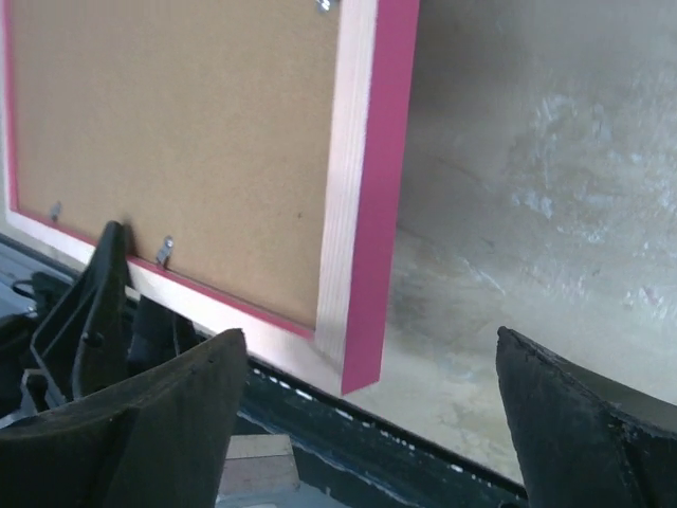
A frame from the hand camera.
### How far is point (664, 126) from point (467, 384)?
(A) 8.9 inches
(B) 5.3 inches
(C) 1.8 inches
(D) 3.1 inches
(A) 8.9 inches

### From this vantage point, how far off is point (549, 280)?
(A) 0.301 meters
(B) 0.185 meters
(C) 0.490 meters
(A) 0.301 meters

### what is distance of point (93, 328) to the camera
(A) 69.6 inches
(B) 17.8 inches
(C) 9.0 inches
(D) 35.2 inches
(C) 9.0 inches

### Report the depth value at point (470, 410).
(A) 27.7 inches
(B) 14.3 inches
(B) 14.3 inches

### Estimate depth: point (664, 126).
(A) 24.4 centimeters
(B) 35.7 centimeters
(A) 24.4 centimeters

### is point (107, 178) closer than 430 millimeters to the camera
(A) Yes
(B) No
(A) Yes

